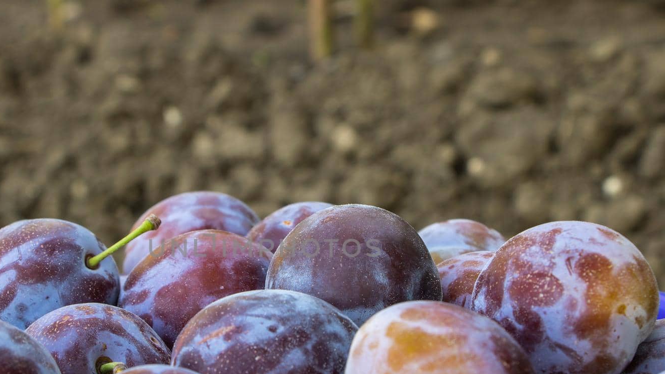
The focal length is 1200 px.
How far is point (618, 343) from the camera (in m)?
0.26
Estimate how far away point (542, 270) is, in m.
0.26
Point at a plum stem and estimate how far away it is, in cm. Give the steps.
Position in the image: (125, 240)
Endpoints: (87, 266), (158, 218)
Size in pixels = √((158 - 87)² + (266 - 218)²) = 86 px
Physical size ≈ 2.2 cm
Distance from the camera = focal length × physical size / size in pixels = 1200 × 2.2 / 86 = 30.7 cm
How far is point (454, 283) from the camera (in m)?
0.30
